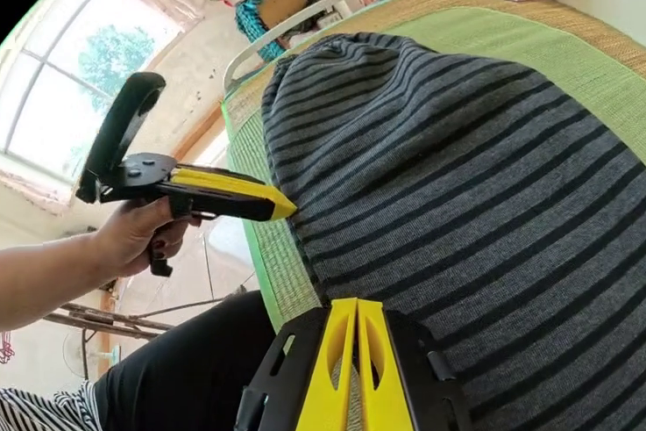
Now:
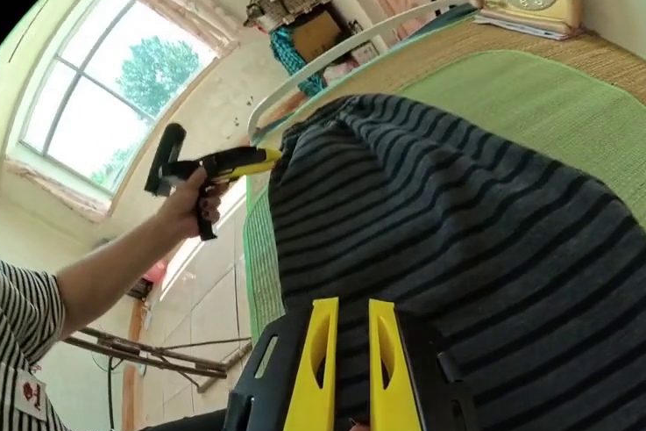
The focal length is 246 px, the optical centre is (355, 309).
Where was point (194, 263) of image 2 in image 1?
hidden
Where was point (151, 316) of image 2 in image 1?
[120, 303]
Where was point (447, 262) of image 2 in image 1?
[434, 117]
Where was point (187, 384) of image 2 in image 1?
hidden
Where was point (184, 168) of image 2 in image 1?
moved
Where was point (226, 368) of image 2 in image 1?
hidden
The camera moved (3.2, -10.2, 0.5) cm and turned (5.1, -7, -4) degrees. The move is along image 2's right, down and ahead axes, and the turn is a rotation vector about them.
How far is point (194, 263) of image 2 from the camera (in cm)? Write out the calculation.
Same point in image 1: hidden, so can't triangulate
Estimated depth ≈ 151.4 cm
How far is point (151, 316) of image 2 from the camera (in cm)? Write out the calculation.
Same point in image 1: (120, 303)
Lens distortion: too large to triangulate
Estimated depth ≈ 182.3 cm
